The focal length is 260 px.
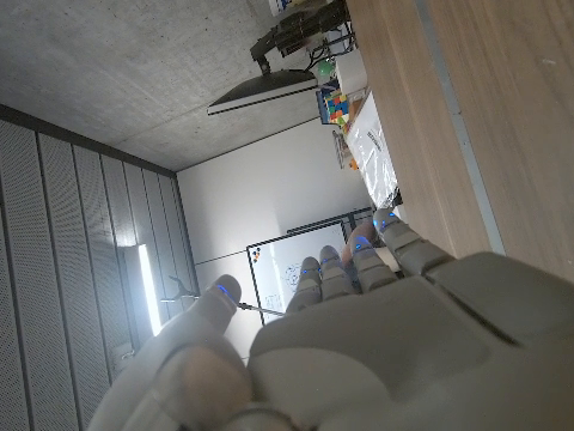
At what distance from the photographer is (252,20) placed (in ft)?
4.084

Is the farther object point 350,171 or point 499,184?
point 350,171

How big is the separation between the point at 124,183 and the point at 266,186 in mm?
1115

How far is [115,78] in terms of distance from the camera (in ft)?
4.240

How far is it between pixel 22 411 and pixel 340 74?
1.662m

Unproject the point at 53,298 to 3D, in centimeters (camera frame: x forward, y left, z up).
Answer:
(121.6, 116.8, -38.1)

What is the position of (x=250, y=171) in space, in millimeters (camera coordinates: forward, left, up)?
(2408, 341, 361)

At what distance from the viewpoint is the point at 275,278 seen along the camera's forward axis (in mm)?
2027

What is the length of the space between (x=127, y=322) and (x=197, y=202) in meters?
1.187

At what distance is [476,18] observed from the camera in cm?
20.3

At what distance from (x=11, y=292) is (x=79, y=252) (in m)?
0.370

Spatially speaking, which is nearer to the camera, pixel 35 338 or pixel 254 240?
pixel 35 338

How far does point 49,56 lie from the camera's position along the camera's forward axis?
1080mm

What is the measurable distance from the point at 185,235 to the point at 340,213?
4.664 ft

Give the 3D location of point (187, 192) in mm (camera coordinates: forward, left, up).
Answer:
(2539, 987, 207)

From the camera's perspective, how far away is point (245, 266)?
2.315 meters

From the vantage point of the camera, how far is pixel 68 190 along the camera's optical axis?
144.7 centimetres

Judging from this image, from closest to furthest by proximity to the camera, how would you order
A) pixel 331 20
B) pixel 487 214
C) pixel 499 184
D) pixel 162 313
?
pixel 499 184 < pixel 487 214 < pixel 331 20 < pixel 162 313

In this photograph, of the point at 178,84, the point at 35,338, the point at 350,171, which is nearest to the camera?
the point at 35,338

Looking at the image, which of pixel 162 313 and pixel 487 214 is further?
pixel 162 313

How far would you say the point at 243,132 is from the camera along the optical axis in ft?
7.280

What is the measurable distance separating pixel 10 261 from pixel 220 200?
1523mm

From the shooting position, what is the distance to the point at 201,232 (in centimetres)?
245.7
